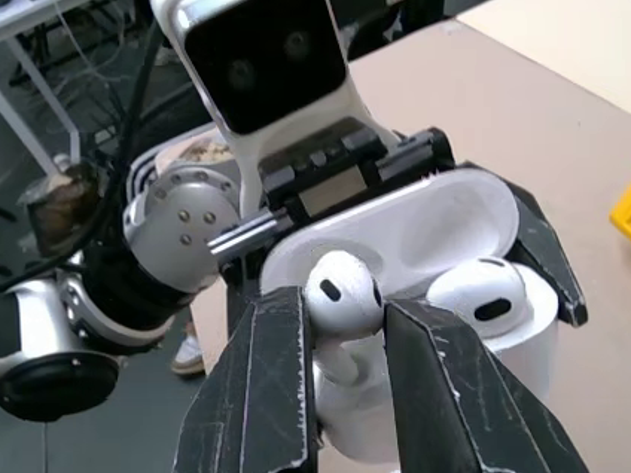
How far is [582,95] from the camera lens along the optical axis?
0.506 m

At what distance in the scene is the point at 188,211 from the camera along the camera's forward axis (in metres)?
0.260

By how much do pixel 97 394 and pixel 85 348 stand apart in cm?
3.0

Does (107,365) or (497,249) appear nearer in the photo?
(497,249)

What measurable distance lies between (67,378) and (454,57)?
50.6cm

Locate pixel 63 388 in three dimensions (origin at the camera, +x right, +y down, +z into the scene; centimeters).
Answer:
(-13.1, 7.9, 29.9)

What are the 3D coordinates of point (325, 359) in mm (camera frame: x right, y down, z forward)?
(2, 26, 122)

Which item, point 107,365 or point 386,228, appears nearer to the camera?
point 386,228

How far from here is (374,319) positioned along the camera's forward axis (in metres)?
0.104

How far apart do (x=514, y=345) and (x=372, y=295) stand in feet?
0.108

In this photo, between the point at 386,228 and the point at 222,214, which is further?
the point at 222,214

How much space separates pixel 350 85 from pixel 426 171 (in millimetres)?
36

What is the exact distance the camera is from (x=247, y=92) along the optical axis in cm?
16.9

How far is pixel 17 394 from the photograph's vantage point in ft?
0.956

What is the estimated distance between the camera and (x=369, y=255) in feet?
0.402

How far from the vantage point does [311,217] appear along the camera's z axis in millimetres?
165

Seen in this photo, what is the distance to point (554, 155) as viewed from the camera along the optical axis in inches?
17.98

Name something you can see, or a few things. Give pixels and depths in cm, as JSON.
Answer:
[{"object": "earbud", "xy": [340, 290], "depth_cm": 10.2}]
